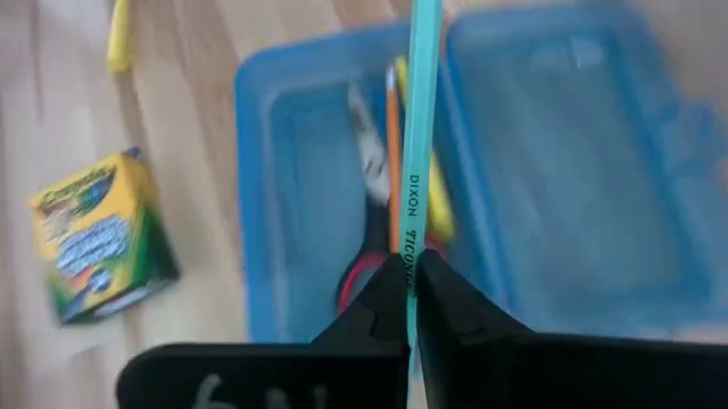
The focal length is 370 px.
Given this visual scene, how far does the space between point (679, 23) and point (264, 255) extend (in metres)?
0.337

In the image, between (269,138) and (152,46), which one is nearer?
(269,138)

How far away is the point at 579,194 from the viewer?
23.9cm

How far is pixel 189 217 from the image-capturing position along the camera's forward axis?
0.267 metres

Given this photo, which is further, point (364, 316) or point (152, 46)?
point (152, 46)

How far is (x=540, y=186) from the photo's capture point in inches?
9.59

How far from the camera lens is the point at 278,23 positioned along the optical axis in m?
0.303

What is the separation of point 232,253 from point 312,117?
0.114 m

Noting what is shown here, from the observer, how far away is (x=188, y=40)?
12.19 inches

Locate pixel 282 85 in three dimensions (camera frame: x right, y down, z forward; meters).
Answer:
(-0.064, -0.090, 0.273)

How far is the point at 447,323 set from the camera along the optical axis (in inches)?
2.65

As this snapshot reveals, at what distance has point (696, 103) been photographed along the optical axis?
247mm

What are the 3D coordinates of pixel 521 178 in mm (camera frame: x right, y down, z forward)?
(103, -19, 246)

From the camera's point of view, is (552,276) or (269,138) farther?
(269,138)

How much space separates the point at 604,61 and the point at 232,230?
291 mm

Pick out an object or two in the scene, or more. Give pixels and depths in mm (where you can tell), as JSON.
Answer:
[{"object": "slim teal pencil", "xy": [420, 148], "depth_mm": 94}, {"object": "orange pencil", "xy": [394, 159]}]

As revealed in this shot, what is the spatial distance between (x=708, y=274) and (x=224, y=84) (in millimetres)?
354

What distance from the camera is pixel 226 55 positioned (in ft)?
0.987
